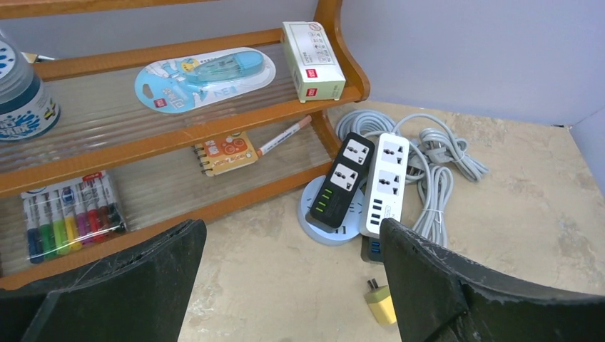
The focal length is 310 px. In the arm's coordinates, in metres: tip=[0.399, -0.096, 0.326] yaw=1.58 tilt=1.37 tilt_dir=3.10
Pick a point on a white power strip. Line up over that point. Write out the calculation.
White power strip: pixel (385, 185)
Going straight down, the gripper lands at: (248, 307)
Error right in the image ≈ 0.178 m
Error up in the image ≈ 0.161 m
Image right, in the arm's axes = (cos(yaw), sin(yaw)) = (cos(1.58), sin(1.58)) = (-0.009, 1.000)
Image up, in the arm's axes = (-sin(yaw), cos(yaw)) = (-1.000, -0.009)
Move = error right × image right + error up × image up = 0.178 × (-0.009, 1.000) + 0.161 × (-1.000, -0.009) = (-0.163, 0.177) m
New position = tip + move = (0.399, -0.096) + (-0.163, 0.177) = (0.236, 0.081) m
Length of the move = √((-0.163)² + 0.177²) = 0.241 m
Lined up before moving (within 0.02 m)? 0.241 ≥ 0.02, so no
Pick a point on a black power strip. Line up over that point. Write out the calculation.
Black power strip: pixel (352, 163)
Going straight down, the gripper lands at: (248, 307)
Error right in the image ≈ 0.133 m
Error up in the image ≈ 0.199 m
Image right, in the arm's axes = (cos(yaw), sin(yaw)) = (cos(1.58), sin(1.58)) = (-0.009, 1.000)
Image up, in the arm's axes = (-sin(yaw), cos(yaw)) = (-1.000, -0.009)
Move = error right × image right + error up × image up = 0.133 × (-0.009, 1.000) + 0.199 × (-1.000, -0.009) = (-0.200, 0.131) m
New position = tip + move = (0.399, -0.096) + (-0.200, 0.131) = (0.199, 0.035) m
Length of the move = √((-0.200)² + 0.131²) = 0.239 m
Lined up before moving (within 0.02 m)? 0.239 ≥ 0.02, so no
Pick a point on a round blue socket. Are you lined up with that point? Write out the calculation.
Round blue socket: pixel (332, 239)
Going straight down, the gripper lands at: (248, 307)
Error right in the image ≈ 0.111 m
Error up in the image ≈ 0.093 m
Image right, in the arm's axes = (cos(yaw), sin(yaw)) = (cos(1.58), sin(1.58)) = (-0.009, 1.000)
Image up, in the arm's axes = (-sin(yaw), cos(yaw)) = (-1.000, -0.009)
Move = error right × image right + error up × image up = 0.111 × (-0.009, 1.000) + 0.093 × (-1.000, -0.009) = (-0.094, 0.110) m
New position = tip + move = (0.399, -0.096) + (-0.094, 0.110) = (0.305, 0.014) m
Length of the move = √((-0.094)² + 0.110²) = 0.145 m
Lined up (within 0.02 m)? 0.145 ≥ 0.02, so no
